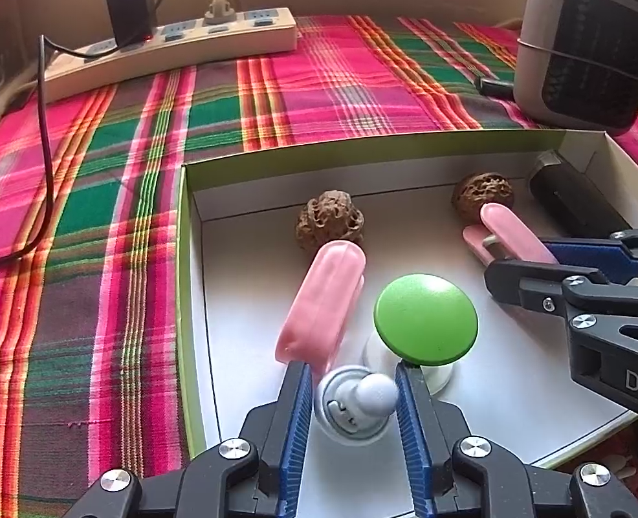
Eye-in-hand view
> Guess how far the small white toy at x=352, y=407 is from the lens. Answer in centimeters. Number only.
10.9
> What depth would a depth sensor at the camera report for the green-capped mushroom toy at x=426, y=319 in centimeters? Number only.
11.7
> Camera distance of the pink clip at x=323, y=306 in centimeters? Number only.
12.8
